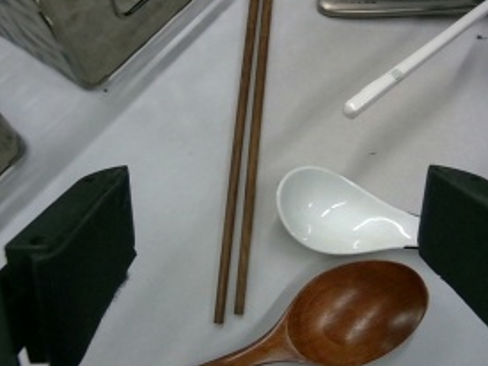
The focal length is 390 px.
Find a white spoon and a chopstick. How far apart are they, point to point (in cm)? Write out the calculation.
White spoon: at (336, 217), depth ≈ 19.0 cm
Chopstick: at (251, 36), depth ≈ 24.9 cm
Gap in the image plane ≈ 11.6 cm
Depth gap = 24.9 - 19.0 = 5.9 cm
Straight-line distance = √(gap in the image plane² + depth gap²) = √(11.6² + 5.9²) = 13.0 cm
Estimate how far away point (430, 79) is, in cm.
24.7
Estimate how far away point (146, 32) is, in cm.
23.9
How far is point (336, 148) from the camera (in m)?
0.221
